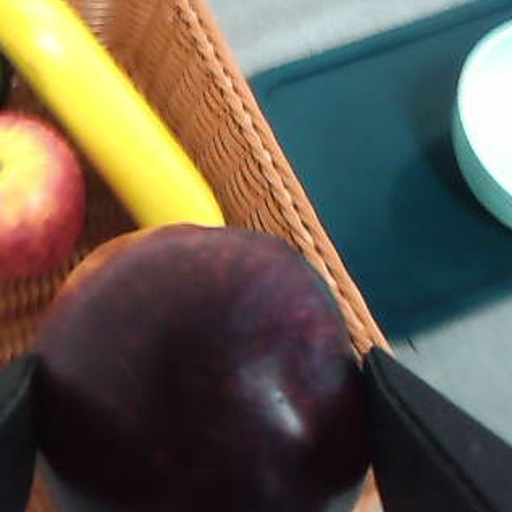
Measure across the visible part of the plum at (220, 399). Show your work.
Actual span ~ 4.9 cm
Edges: (36, 423), (358, 382)
Apparent span = sqrt((358 - 36)**2 + (423 - 382)**2) = 325 px
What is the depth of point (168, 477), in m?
0.097
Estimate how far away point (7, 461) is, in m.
0.101
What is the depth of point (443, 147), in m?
0.400
